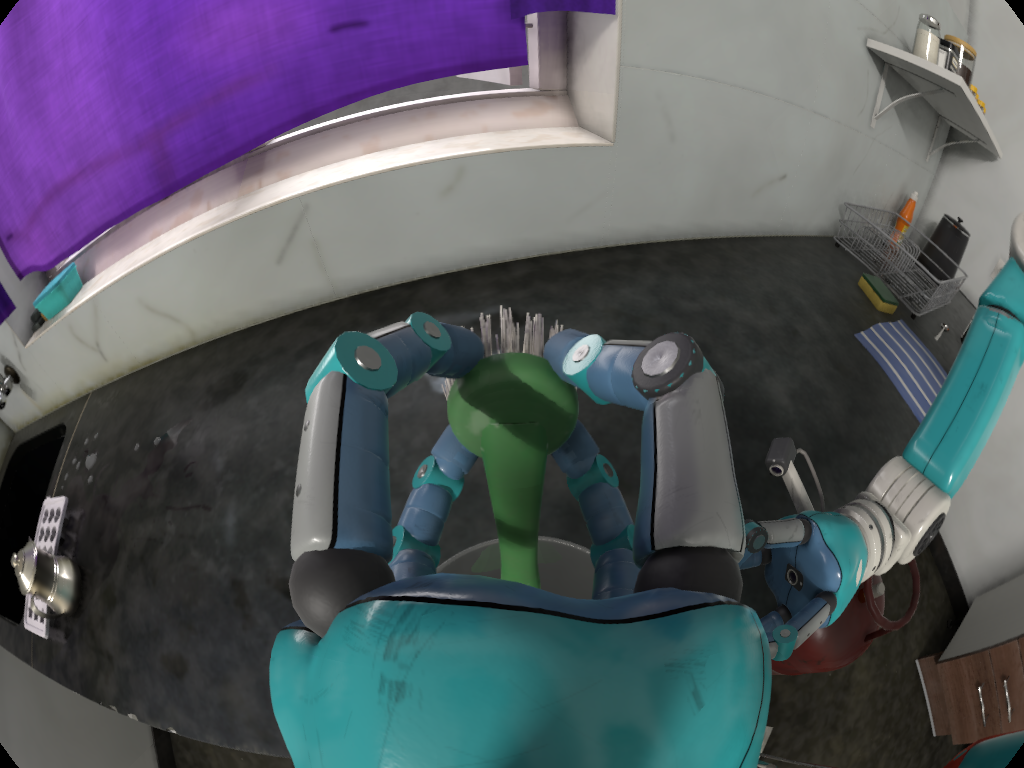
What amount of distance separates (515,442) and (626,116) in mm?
543

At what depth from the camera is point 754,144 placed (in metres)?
0.49

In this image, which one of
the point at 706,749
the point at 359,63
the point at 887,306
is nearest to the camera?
the point at 706,749

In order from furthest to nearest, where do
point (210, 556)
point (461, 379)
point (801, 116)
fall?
point (801, 116)
point (210, 556)
point (461, 379)

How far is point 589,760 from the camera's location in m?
0.02

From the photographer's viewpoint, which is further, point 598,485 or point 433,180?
point 433,180

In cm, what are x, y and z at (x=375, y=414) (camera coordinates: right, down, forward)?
(-2.4, 0.5, 6.2)

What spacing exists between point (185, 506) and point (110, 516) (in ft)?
0.62

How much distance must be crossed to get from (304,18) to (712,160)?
25.96 inches

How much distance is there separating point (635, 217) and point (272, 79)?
600 millimetres

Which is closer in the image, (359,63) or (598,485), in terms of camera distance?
(598,485)

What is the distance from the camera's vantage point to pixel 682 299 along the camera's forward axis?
513mm

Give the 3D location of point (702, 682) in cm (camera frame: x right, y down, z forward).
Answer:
(1.9, 3.0, 2.6)

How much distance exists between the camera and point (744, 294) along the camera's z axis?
0.52 meters

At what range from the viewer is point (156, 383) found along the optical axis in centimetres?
45.4

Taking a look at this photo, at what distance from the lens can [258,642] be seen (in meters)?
0.23

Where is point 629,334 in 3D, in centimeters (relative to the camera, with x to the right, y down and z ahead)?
(15.1, -6.4, 46.7)

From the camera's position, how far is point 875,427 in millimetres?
347

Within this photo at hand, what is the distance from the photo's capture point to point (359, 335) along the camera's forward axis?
7.2cm

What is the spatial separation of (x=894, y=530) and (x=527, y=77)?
3451 mm

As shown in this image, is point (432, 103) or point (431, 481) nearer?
point (431, 481)

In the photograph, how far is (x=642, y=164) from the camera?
0.50 meters

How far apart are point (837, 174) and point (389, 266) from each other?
1.02 m
